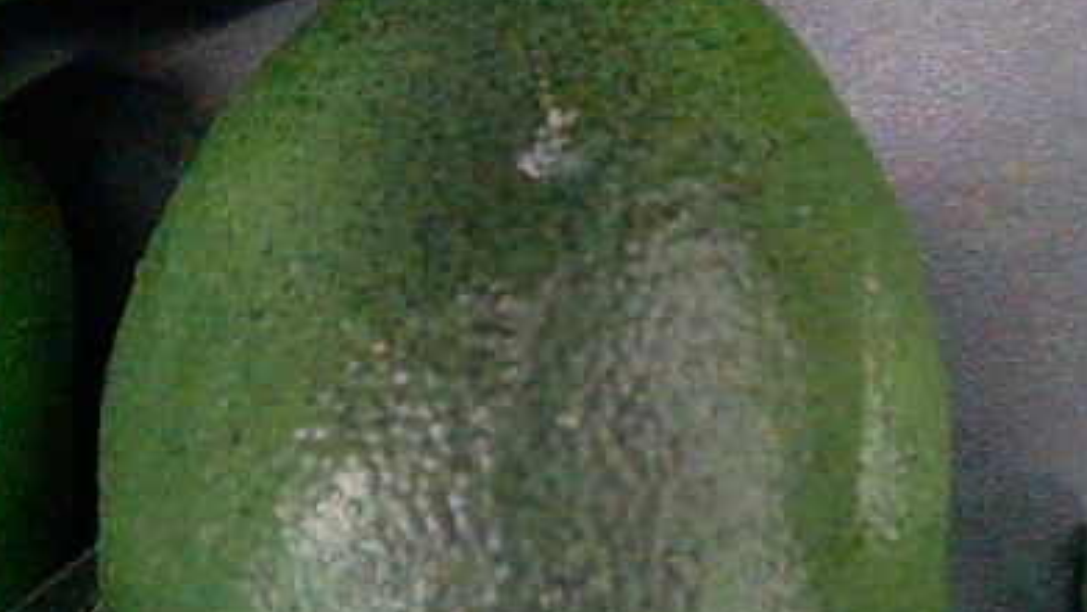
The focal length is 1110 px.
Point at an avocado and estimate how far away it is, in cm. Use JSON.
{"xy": [524, 421], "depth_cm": 6.0}
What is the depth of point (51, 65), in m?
0.11
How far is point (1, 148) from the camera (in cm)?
9.4
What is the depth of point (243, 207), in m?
0.07
